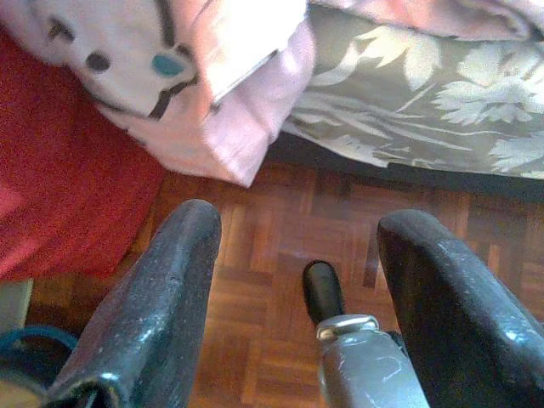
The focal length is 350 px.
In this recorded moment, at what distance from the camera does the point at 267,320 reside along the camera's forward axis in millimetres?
754

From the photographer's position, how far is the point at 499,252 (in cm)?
75.9

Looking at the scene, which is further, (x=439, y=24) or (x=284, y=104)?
(x=284, y=104)

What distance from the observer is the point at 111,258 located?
1.937 feet

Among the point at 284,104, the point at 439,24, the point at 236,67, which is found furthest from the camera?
the point at 284,104

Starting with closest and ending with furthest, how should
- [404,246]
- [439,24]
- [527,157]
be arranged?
1. [404,246]
2. [439,24]
3. [527,157]

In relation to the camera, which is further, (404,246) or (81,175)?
(81,175)

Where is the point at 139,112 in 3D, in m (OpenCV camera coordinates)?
(-0.116, -0.079, 0.294)

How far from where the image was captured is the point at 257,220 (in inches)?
30.55

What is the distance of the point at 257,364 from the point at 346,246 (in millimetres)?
323

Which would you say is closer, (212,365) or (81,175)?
(81,175)

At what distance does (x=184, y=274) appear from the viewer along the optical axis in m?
0.065

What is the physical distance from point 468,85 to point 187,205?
295 mm

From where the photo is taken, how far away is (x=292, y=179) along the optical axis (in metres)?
0.780

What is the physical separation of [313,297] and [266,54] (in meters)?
0.559

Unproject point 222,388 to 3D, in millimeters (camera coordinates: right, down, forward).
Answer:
(-113, 401, 743)

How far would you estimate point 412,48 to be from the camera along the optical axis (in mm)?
276

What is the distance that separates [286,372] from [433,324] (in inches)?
29.70

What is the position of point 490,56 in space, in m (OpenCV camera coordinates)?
(0.172, -0.118, 0.271)

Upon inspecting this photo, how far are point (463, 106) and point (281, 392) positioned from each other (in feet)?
2.206

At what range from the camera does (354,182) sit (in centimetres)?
77.3

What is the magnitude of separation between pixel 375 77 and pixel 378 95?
0.81 inches

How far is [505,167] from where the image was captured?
393 mm
